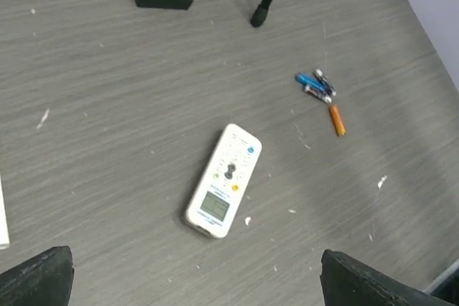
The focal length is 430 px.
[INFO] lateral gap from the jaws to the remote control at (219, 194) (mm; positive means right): 21
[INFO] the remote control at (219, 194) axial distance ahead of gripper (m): 0.216
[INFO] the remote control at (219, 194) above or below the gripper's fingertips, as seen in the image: above
